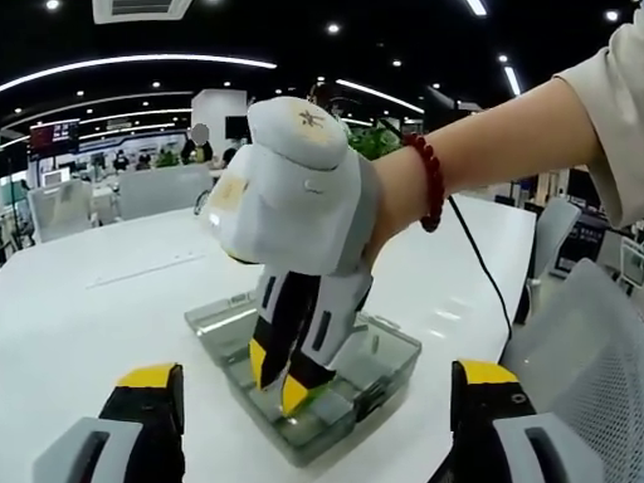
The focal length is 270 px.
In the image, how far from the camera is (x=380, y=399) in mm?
199

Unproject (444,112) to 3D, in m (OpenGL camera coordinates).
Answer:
(1.026, 1.080, -1.858)

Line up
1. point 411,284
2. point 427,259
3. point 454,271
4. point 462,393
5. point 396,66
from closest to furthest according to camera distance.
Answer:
point 462,393
point 411,284
point 454,271
point 427,259
point 396,66

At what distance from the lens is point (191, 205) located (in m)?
1.131

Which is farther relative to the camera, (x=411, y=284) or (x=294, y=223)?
(x=411, y=284)

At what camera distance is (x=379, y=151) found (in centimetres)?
68.9

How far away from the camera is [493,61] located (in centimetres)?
294.6

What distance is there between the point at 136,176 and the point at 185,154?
3.161m

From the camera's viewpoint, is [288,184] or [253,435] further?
[253,435]

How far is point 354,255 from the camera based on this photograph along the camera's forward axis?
131 millimetres

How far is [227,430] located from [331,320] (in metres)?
0.153

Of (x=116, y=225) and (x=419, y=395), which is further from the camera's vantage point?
(x=116, y=225)

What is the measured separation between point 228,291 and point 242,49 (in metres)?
4.594

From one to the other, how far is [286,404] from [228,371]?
0.227 ft

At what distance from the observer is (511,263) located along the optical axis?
548mm

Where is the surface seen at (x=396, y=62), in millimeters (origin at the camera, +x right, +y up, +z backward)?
(1370, 3251, -3870)

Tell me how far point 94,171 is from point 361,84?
617.8cm

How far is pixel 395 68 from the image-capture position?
4106 mm

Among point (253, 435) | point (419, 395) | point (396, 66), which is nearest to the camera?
point (253, 435)

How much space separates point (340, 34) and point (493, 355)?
446.2 cm

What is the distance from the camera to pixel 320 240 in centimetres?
11.3

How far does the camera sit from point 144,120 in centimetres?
458.8

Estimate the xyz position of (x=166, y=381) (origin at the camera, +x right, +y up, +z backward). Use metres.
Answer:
(-0.058, -0.052, -0.077)
